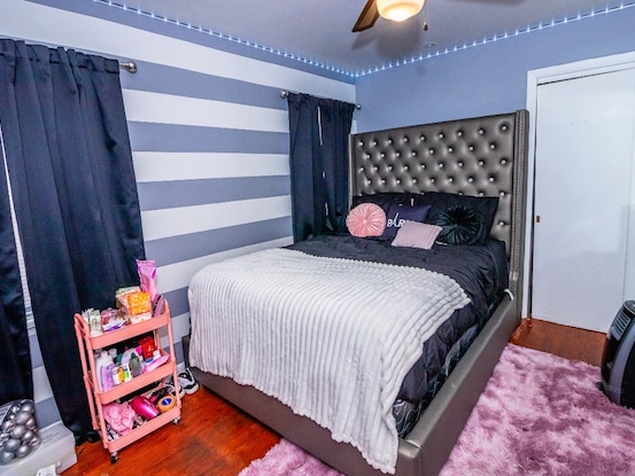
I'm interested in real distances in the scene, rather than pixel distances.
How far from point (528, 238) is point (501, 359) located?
1.09 m

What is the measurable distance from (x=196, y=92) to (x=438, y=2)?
1.64m

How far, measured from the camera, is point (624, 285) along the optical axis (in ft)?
8.68

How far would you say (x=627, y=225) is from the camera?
102 inches

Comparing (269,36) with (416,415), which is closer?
(416,415)

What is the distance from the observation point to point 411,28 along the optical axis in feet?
8.51

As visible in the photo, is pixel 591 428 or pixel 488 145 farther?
pixel 488 145

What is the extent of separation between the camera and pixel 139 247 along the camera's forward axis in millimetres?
2148

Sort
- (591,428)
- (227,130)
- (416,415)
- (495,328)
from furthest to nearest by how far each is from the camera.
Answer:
(227,130) → (495,328) → (591,428) → (416,415)

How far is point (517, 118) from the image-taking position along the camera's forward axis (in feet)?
8.92

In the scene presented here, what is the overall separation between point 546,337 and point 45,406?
3.29 metres

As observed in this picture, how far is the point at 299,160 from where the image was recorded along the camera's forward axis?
3.09 metres

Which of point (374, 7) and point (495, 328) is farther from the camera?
point (495, 328)

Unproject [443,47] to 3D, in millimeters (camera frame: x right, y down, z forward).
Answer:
(1063, -1602, 3035)

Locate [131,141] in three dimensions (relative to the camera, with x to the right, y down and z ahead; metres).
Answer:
(-1.11, -0.58, 2.17)

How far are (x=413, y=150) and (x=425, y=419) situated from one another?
2459 mm

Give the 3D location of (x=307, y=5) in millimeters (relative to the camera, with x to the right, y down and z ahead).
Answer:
(-62, -1413, 2196)

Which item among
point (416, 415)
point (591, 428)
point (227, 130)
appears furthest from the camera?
point (227, 130)

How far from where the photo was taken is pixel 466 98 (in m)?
3.09

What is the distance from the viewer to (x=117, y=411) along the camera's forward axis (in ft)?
6.03

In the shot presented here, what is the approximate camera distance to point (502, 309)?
243 cm

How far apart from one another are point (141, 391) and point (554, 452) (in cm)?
217

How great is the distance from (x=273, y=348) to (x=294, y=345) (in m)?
0.14
